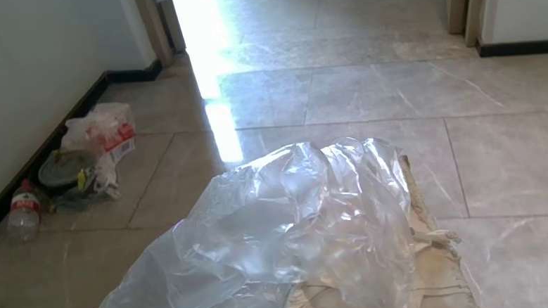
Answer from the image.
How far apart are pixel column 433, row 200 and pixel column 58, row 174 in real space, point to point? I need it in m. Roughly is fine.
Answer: Around 0.94 m.
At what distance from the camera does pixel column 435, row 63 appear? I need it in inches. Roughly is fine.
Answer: Pixel column 435, row 63 sits about 61 in away.
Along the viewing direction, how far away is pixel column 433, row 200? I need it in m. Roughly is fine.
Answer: I'd estimate 1.03 m.
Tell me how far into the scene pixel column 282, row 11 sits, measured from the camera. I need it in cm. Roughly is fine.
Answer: Pixel column 282, row 11 sits about 216 cm away.
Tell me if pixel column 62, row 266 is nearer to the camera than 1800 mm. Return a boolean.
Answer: True
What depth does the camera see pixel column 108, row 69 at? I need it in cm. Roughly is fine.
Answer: Its depth is about 178 cm.
